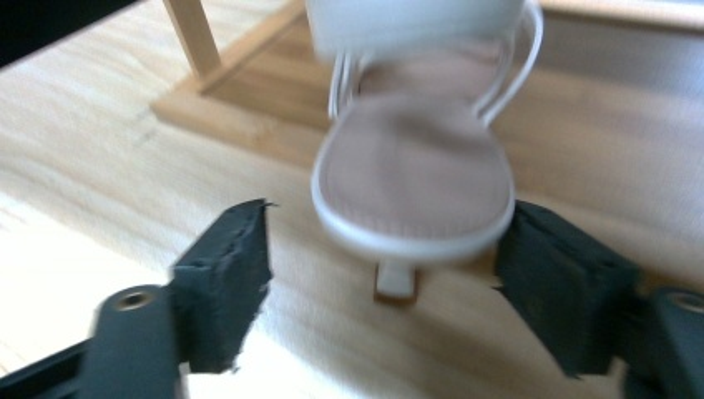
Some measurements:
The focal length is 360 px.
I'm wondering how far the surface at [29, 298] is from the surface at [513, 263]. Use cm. around 18.2 centimetres
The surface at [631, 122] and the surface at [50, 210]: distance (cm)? around 29.7 centimetres
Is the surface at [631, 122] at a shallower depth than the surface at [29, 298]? no
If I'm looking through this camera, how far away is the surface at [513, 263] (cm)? around 8.6 centimetres
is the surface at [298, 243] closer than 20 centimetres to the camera yes
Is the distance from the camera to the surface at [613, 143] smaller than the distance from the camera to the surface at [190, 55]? yes
